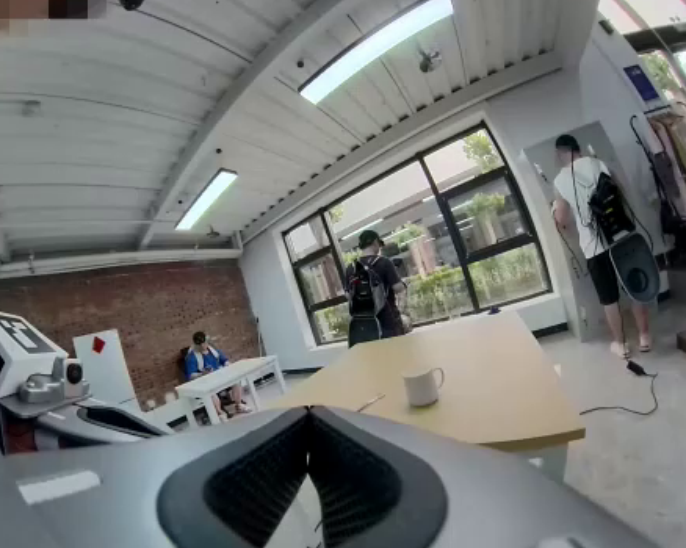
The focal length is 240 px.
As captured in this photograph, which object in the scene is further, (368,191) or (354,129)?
(368,191)

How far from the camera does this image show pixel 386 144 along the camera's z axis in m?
2.635

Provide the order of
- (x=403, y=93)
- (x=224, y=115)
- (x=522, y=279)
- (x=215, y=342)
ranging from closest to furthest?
(x=224, y=115)
(x=403, y=93)
(x=522, y=279)
(x=215, y=342)

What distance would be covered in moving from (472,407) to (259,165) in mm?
2802

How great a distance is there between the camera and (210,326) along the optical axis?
3398 mm

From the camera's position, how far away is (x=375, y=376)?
0.882m

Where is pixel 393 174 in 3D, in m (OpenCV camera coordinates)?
(0.683, -1.310, 3.022)

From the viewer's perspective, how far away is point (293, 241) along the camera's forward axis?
3948mm

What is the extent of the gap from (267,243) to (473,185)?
316.9 cm

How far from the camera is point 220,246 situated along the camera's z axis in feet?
13.154

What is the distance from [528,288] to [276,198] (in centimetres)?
347.7

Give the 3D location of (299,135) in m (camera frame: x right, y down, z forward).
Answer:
(-0.414, -1.434, 2.237)

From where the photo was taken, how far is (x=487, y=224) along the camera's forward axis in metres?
2.547

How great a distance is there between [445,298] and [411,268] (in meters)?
0.568

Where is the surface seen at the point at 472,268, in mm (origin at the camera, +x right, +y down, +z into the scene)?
(1520, -77, 2653)

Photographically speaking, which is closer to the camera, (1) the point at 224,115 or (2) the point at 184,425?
(1) the point at 224,115

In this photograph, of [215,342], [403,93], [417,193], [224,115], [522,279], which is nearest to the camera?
[224,115]

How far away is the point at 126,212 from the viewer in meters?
2.053

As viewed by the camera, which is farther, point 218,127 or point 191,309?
point 191,309

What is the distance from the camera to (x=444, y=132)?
8.105ft

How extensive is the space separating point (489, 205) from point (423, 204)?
2.550 ft

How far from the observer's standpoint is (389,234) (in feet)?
10.309

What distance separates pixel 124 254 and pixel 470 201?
4.331m
